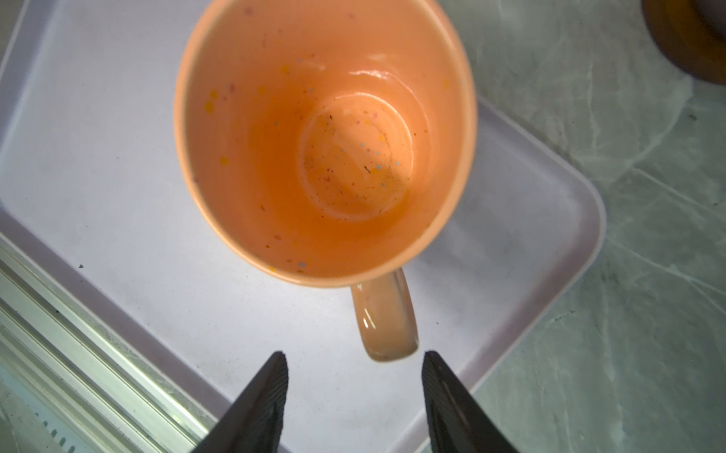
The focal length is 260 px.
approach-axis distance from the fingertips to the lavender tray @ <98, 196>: 12 cm
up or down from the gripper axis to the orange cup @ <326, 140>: up
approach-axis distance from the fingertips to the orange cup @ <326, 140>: 7 cm
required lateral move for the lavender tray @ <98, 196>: left
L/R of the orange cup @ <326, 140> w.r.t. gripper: left
